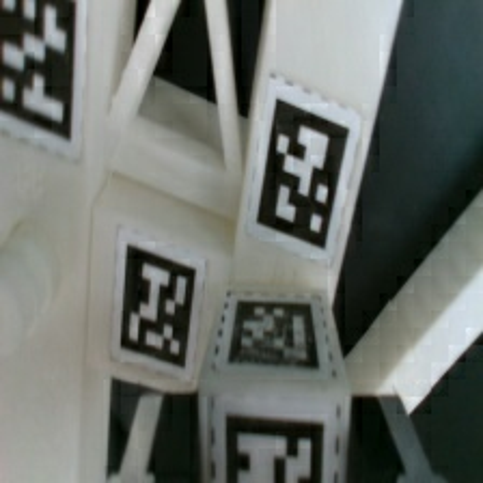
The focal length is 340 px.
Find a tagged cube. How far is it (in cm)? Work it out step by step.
Position in the image: (274, 395)
Opposite edges: (201, 388), (348, 388)
Size in pixels = 348 - 201 = 147 px
Actual size ≈ 2.9 cm
Depth = focal length · actual size / size in pixels = 340 · 2.9 / 147 = 6.7 cm
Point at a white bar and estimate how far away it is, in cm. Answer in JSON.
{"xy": [223, 63], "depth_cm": 9.5}
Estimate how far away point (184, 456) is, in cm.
6.9
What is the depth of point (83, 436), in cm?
11.5
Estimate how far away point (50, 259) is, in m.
0.098
